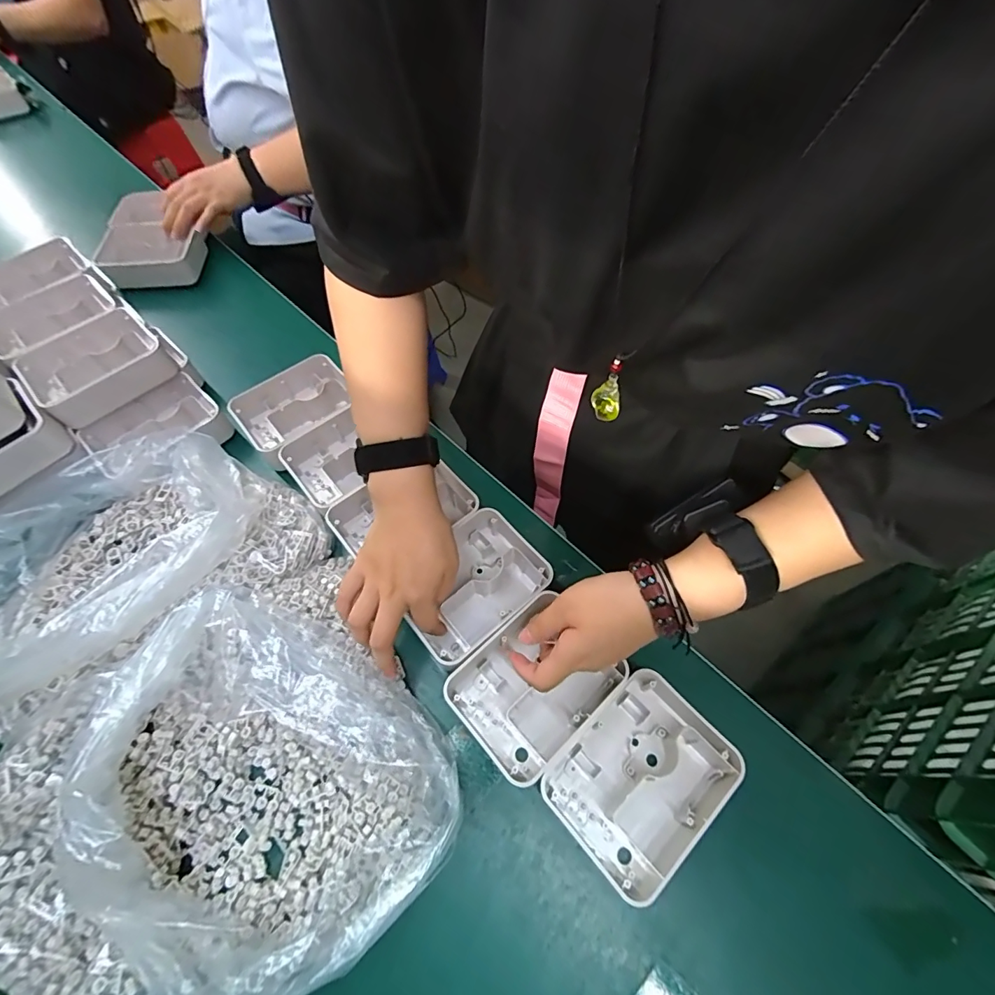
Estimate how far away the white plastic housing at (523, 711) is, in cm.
38.4
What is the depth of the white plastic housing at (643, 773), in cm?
35.2
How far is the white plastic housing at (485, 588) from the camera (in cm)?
43.5
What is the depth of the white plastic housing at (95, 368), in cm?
50.6
